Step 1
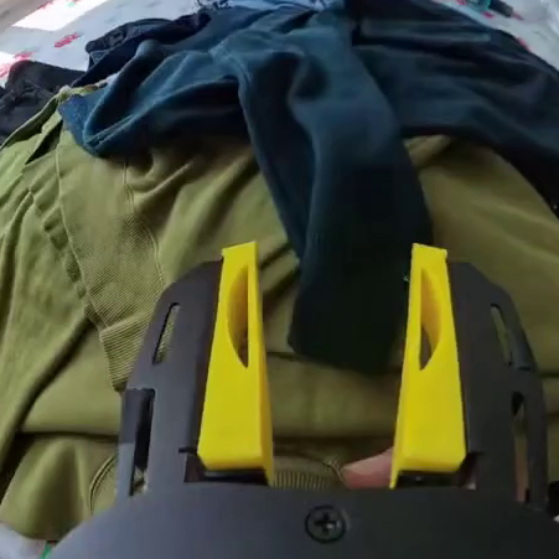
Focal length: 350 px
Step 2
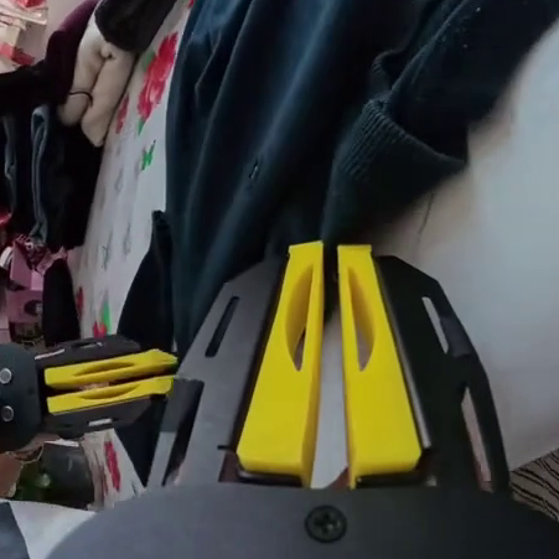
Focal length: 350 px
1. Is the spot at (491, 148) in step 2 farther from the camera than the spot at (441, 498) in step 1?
yes
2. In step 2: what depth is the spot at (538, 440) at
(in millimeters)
123 mm
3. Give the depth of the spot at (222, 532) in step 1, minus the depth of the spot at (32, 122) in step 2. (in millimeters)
-590 mm
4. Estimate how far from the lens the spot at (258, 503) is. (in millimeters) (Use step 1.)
50 mm
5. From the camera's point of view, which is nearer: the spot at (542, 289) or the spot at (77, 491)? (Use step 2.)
the spot at (542, 289)
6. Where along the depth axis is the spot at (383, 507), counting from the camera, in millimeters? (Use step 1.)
47 mm
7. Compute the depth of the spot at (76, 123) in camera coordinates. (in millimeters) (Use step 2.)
735 mm
